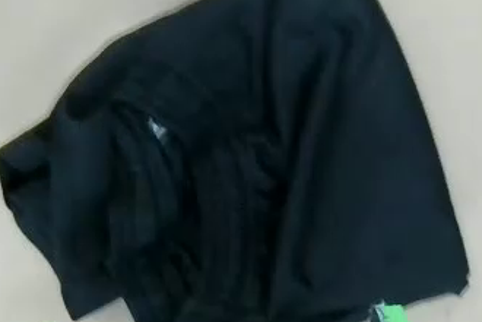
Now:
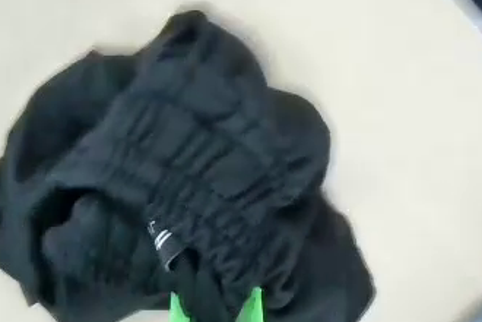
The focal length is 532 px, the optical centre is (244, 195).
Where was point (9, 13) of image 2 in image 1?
out of view
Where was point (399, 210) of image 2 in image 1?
out of view
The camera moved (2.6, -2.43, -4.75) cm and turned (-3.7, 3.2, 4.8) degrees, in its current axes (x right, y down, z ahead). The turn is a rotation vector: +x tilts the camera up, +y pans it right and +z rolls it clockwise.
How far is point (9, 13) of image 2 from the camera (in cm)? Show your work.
Same point in image 1: out of view, so can't triangulate
Estimated depth: about 32.9 cm
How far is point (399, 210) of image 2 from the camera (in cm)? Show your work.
Same point in image 1: out of view, so can't triangulate
Estimated depth: about 38.9 cm
